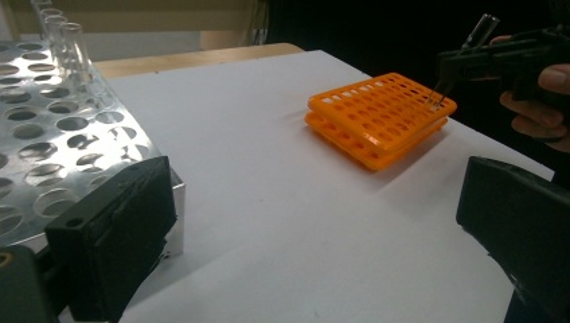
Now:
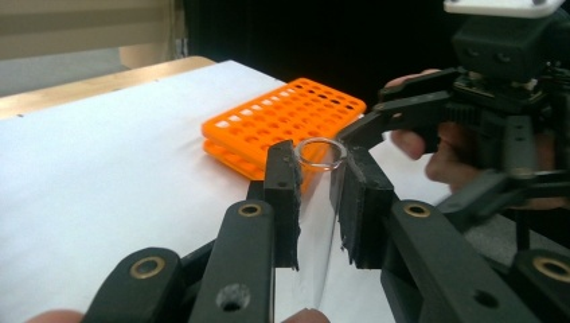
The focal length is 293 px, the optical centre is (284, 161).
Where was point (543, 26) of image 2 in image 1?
out of view
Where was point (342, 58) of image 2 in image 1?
[420, 63]
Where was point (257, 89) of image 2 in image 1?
[347, 77]
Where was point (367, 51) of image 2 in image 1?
hidden
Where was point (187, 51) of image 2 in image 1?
[262, 41]
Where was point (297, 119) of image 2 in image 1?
[393, 107]
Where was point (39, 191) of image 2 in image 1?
[177, 131]
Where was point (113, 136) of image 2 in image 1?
[227, 99]
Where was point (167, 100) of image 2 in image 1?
[268, 76]
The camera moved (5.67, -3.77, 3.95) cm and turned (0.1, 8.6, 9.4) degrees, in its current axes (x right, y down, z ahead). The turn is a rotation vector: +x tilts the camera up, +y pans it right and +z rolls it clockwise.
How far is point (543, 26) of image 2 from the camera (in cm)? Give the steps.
In image 1: out of view, so can't triangulate
Depth ≈ 14.2 cm
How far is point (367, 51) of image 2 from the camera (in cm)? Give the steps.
In image 1: hidden, so can't triangulate
Depth ≈ 103.7 cm
